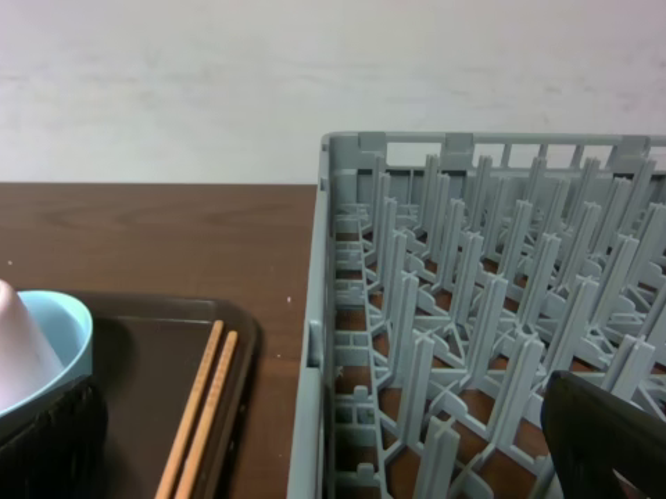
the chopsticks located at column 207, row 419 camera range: 27.9 centimeters
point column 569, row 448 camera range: 8.8 centimeters
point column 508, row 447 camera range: 25.7 centimeters
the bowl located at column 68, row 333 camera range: 30.5 centimeters
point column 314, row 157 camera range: 59.2 centimeters
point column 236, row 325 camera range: 35.8 centimeters
